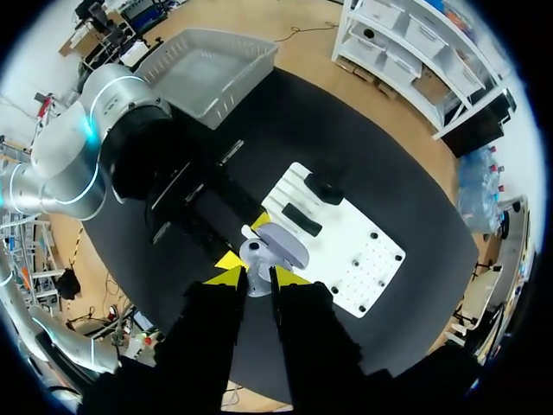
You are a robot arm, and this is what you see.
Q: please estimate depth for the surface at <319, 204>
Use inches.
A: ~11.9 inches
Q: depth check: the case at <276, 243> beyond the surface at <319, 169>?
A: No
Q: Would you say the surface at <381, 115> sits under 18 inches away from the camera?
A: No
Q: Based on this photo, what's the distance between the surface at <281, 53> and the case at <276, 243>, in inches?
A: ~69.1 inches
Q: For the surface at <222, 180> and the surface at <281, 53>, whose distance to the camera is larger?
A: The surface at <281, 53>
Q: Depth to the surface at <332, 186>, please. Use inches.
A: ~12.2 inches
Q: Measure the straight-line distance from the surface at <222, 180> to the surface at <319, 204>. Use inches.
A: ~7.7 inches
